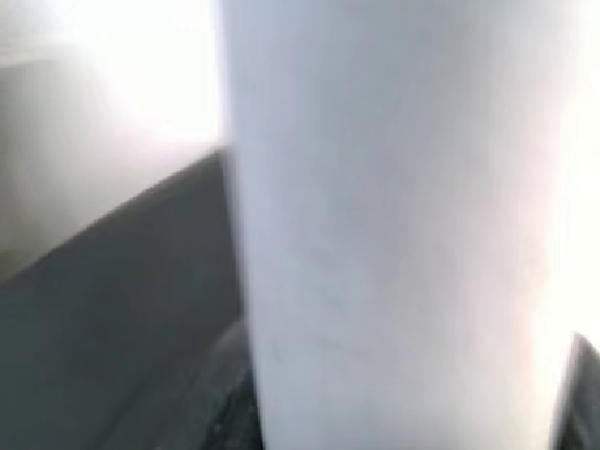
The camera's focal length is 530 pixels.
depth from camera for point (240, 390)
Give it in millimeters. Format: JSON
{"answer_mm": 66}

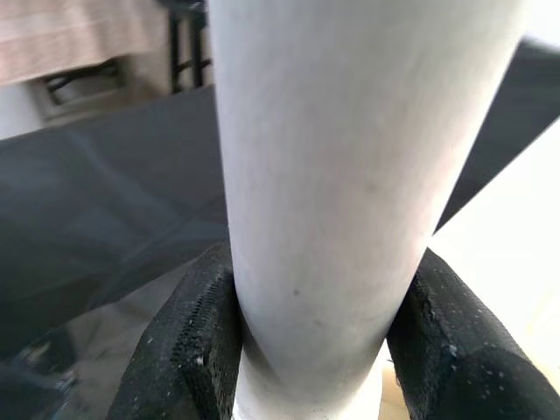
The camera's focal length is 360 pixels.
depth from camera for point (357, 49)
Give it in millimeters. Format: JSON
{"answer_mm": 42}

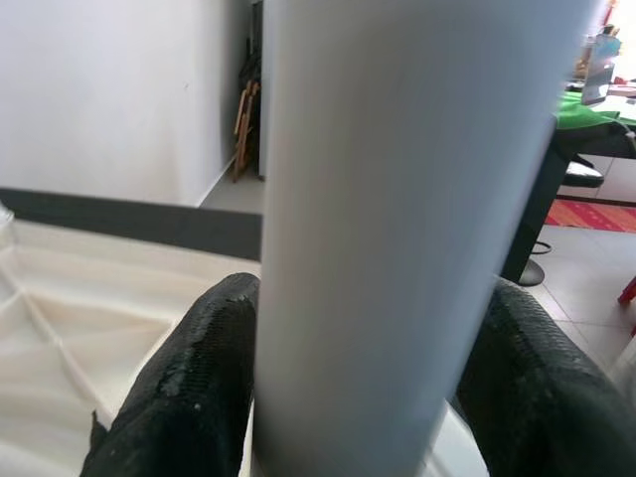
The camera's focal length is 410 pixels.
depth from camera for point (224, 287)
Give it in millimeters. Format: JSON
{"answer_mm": 82}

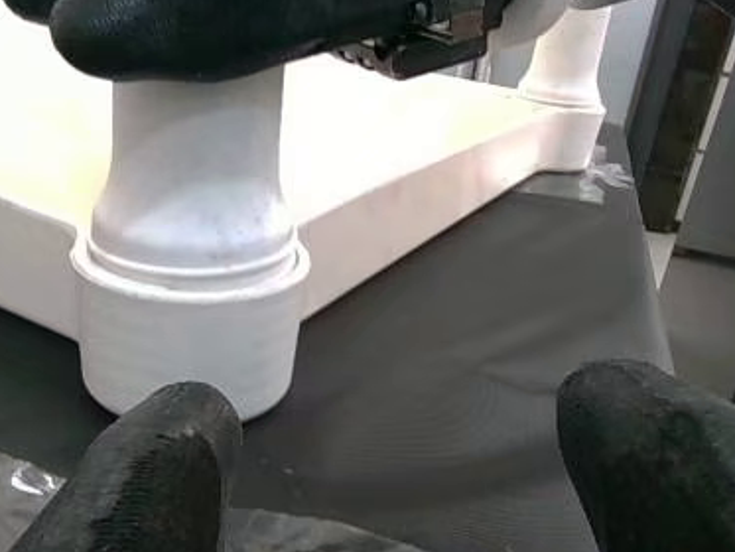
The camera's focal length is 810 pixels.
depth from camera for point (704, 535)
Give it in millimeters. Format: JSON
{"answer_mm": 67}

